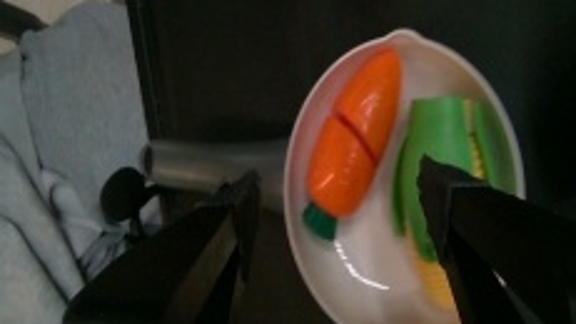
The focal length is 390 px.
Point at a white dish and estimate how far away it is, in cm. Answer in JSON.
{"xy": [365, 280], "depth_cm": 22.7}
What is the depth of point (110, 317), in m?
0.072
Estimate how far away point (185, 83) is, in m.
0.274
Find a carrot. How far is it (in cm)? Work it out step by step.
Pixel: (350, 145)
Edges: (323, 130), (380, 154)
Apparent span = sqrt((380 - 323)^2 + (154 - 130)^2) = 62 px
Physical span: about 3.3 cm
Distance from the camera = focal length * physical span / apparent span = 390 * 3.3 / 62 = 20.8 cm
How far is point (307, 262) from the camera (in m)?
0.217
